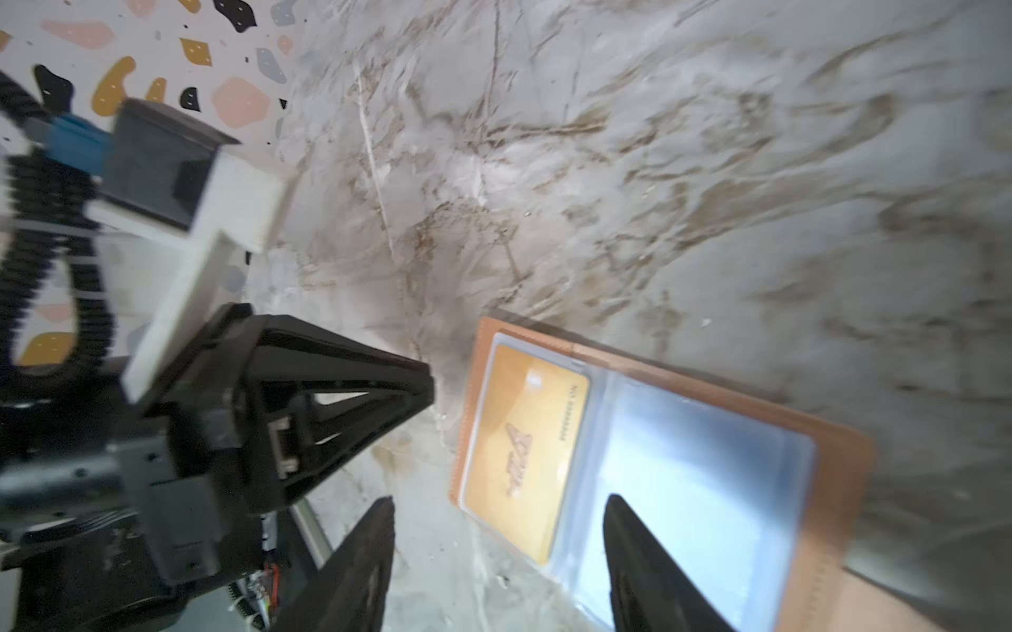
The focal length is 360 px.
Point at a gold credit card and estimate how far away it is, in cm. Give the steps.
Pixel: (535, 393)
Edges: (502, 534), (544, 360)
Span in the image = sqrt((544 - 502)^2 + (534 - 360)^2) = 179 px
Actual span: about 8.7 cm
Distance from the camera = focal length * actual span / span in the image = 360 * 8.7 / 179 = 17.5 cm
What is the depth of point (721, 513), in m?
0.13
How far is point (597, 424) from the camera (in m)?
0.16
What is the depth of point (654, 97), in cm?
15.9
